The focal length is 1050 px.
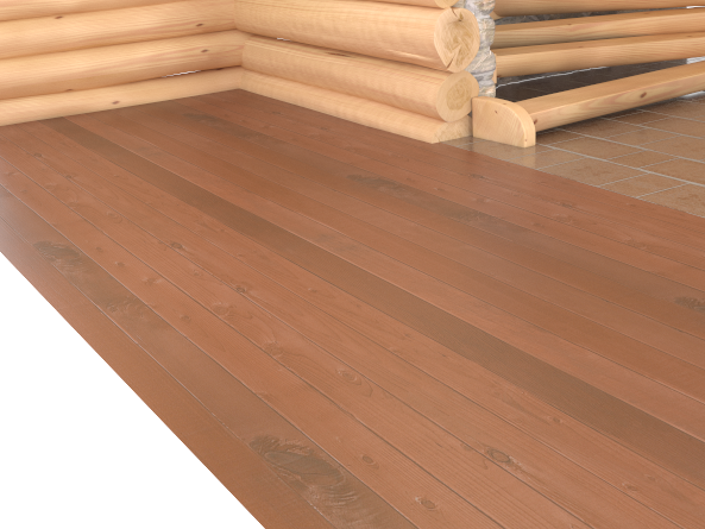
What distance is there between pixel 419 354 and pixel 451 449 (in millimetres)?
726

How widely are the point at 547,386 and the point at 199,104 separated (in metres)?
6.02

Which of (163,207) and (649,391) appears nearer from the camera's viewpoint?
(649,391)

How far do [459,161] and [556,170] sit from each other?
66cm

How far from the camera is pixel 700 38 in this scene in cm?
815

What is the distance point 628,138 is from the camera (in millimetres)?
6977

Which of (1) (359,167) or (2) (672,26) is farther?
(2) (672,26)

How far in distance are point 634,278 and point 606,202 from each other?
1.15 metres

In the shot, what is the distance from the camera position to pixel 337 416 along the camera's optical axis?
3566 millimetres

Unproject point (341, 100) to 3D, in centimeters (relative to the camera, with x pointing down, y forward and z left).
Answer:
(-127, 817, 8)

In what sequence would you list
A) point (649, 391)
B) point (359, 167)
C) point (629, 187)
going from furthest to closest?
point (359, 167)
point (629, 187)
point (649, 391)

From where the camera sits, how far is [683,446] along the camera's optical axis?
3.25 meters

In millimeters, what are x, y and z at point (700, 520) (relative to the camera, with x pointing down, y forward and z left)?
(699, 2876, -952)

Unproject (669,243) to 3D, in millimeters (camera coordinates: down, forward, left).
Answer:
(-101, 5001, -1502)

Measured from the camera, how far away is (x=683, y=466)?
3.14 m

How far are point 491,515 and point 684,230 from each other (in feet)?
8.78

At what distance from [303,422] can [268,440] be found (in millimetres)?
157

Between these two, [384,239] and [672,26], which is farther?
[672,26]

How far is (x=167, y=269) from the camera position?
5094 mm

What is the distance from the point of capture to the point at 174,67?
930cm

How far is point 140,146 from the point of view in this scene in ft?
25.1

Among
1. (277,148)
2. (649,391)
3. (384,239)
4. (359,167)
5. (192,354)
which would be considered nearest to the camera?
(649,391)

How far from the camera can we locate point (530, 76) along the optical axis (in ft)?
30.0
